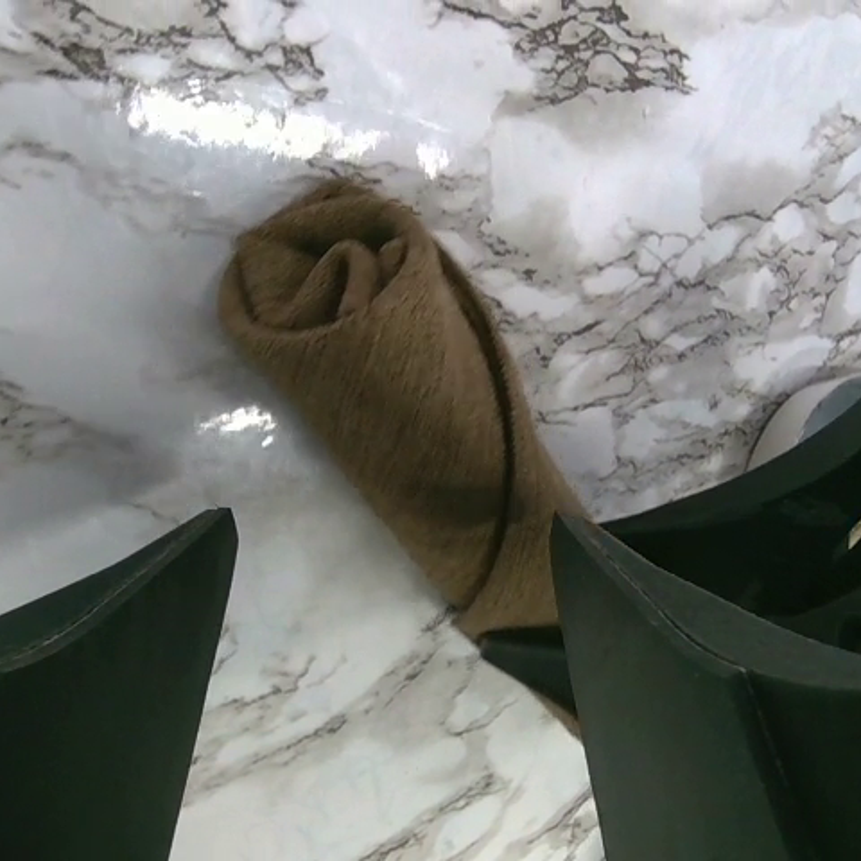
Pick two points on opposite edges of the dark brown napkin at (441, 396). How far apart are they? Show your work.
Physical size ≈ 5.1 cm
Edges: (345, 472), (504, 347)
Size in the image = √((504 − 345)² + (472 − 347)²) = 202 px
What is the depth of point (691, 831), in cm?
7.6
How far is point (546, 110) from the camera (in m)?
0.184
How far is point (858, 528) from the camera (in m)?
0.177
